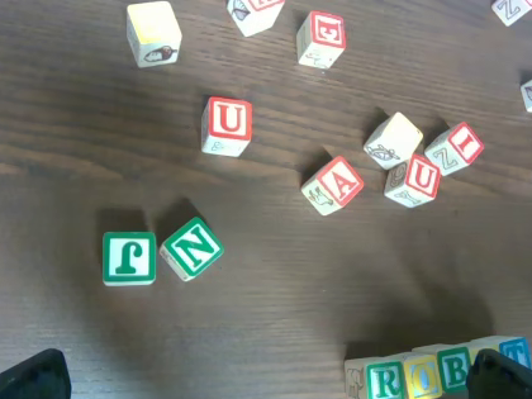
[request] With left and right reversed by mistake, which of the green block located at x=128, y=247 or the red-lettered cube located at x=227, y=122 would be picked as 'the one on the right'?
[reply] The green block
[request] If this photo were printed across a two-page spread, which page would the green block located at x=128, y=247 be on, right or left?
[reply] Left
